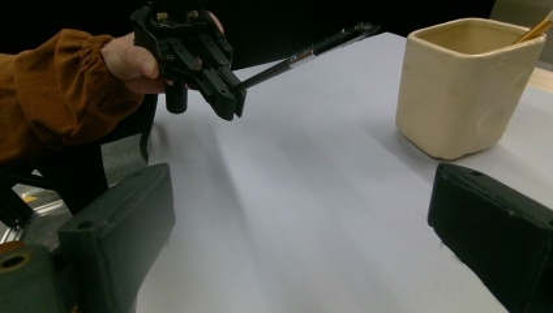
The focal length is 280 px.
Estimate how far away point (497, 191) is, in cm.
7.3
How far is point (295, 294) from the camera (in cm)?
20.2
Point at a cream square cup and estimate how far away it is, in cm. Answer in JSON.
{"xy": [467, 69], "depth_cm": 21.8}
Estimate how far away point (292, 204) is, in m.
0.267
